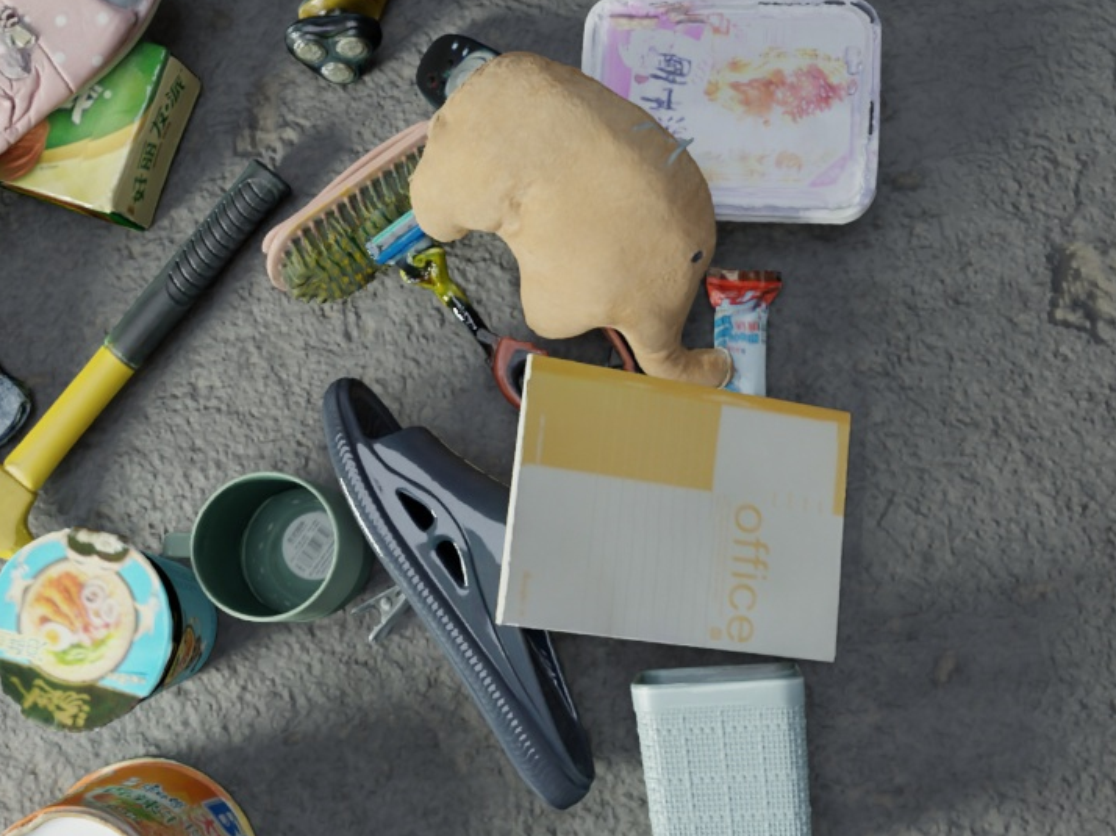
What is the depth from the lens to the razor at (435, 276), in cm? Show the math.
Edges: (369, 239), (520, 404)
Real span across the line of sight ≈ 13.5 cm
Span in pixels = √((520 - 369)² + (404 - 239)²) = 224 px
Focal length ≈ 1430 px
Distance from the camera = focal length × real span / span in pixels = 1430 × 13.5 / 224 = 86.2 cm
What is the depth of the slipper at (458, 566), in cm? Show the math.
Edges: (338, 378), (594, 778)
Real span across the line of sight ≈ 26.7 cm
Span in pixels = √((594 - 338)² + (778 - 378)²) = 475 px
Distance from the camera = focal length × real span / span in pixels = 1430 × 26.7 / 475 = 80.4 cm
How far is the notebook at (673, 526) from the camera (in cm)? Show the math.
Edges: (510, 482), (845, 522)
Real span across the line of sight ≈ 18.6 cm
Span in pixels = √((845 - 510)² + (522 - 482)²) = 337 px
Distance from the camera = focal length × real span / span in pixels = 1430 × 18.6 / 337 = 78.9 cm
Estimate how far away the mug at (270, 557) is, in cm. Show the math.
Edges: (188, 557), (374, 557)
Real span across the line of sight ≈ 10.8 cm
Span in pixels = 374 - 188 = 186 px
Distance from the camera = focal length × real span / span in pixels = 1430 × 10.8 / 186 = 83.0 cm
